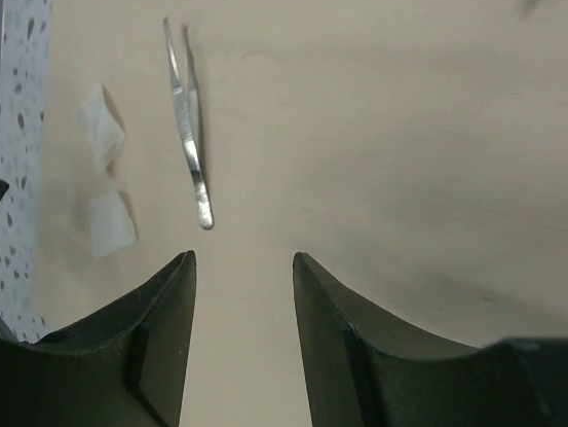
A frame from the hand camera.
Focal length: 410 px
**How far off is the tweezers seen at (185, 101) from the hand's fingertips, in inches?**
I'd put it at 6.2 in.

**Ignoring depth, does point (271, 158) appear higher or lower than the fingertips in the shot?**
In the shot, point (271, 158) appears higher than the fingertips.

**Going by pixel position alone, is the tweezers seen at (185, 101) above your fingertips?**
Yes.

